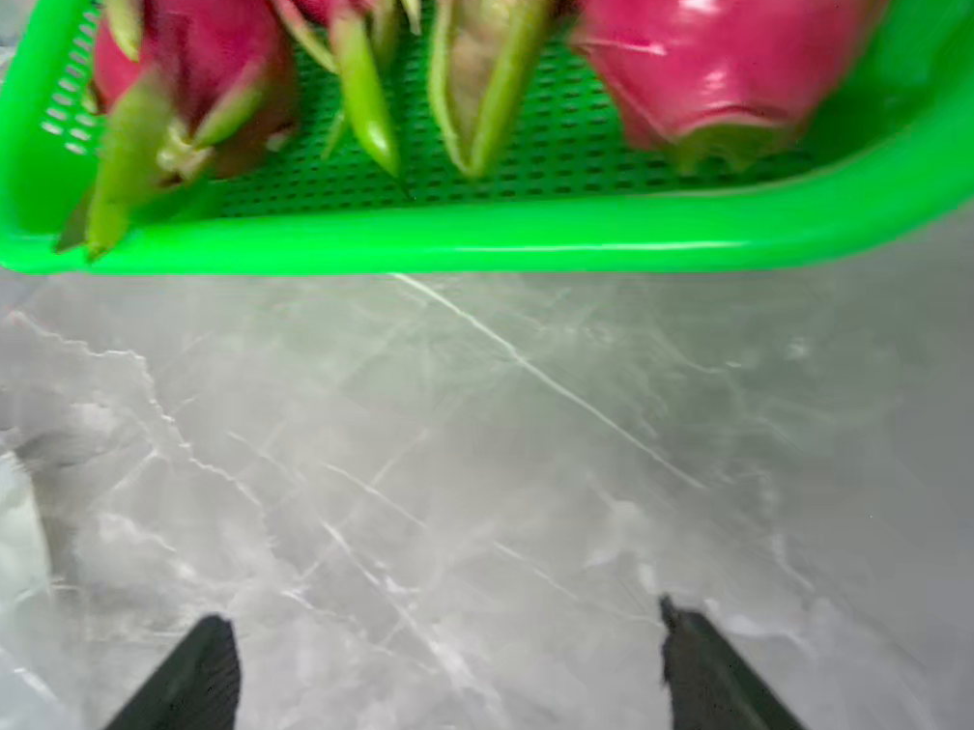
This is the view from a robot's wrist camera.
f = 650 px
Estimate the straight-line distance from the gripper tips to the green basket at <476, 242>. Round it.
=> 0.09 metres
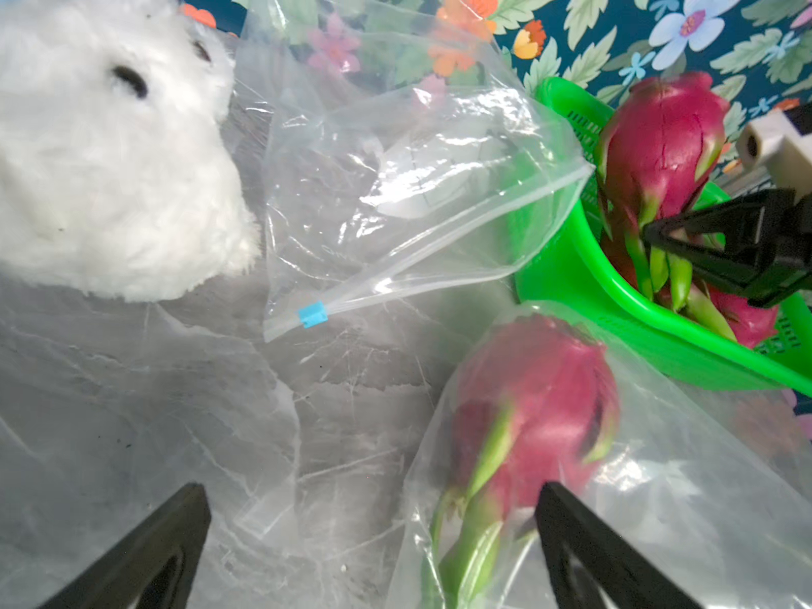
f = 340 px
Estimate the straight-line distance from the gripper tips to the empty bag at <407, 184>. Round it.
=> 0.16 metres
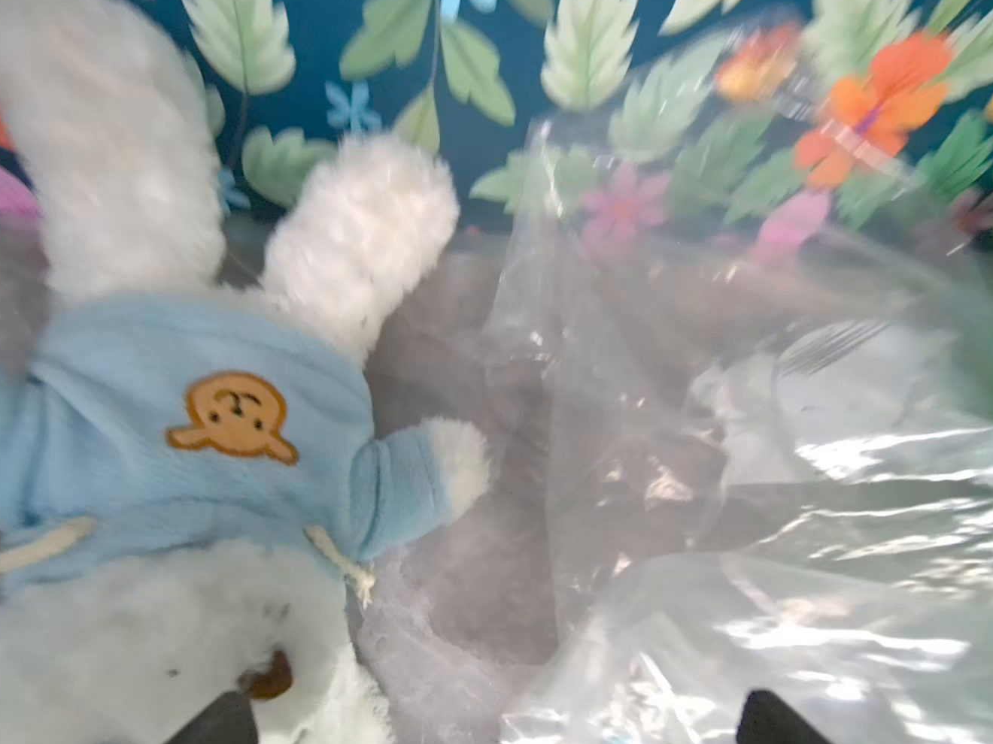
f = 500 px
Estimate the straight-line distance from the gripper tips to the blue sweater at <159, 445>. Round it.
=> 0.14 metres
